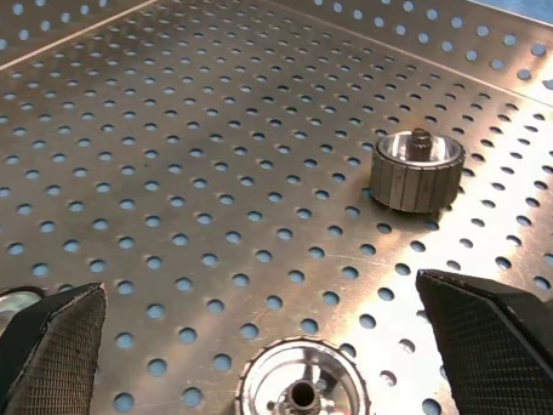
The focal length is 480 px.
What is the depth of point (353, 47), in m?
0.411
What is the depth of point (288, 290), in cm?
24.9
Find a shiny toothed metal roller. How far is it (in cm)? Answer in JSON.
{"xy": [416, 164], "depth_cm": 25.9}
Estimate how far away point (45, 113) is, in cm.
33.6
